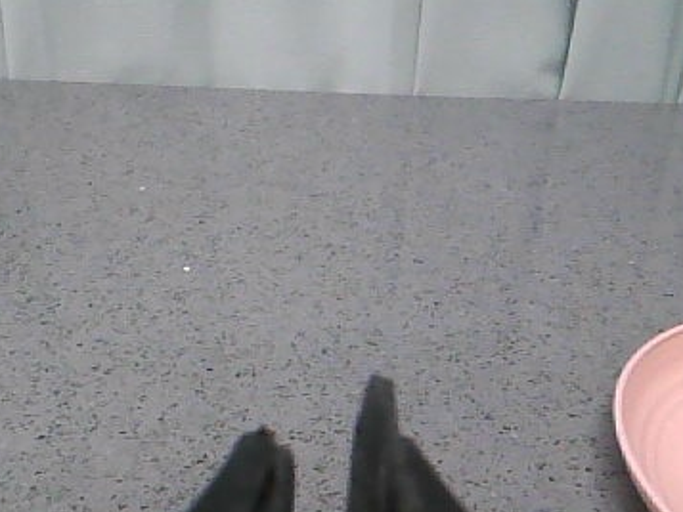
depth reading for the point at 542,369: 439 mm
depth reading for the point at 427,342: 455 mm
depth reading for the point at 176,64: 745 mm
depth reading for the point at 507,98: 755 mm
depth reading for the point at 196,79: 752 mm
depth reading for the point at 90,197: 577 mm
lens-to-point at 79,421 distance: 396 mm
